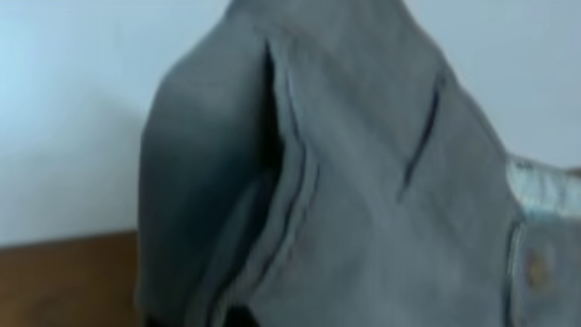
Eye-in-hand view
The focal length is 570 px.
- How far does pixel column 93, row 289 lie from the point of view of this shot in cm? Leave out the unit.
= 66.6
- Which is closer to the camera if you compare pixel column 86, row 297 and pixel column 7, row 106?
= pixel column 7, row 106
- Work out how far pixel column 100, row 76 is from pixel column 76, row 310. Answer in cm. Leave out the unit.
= 27.6
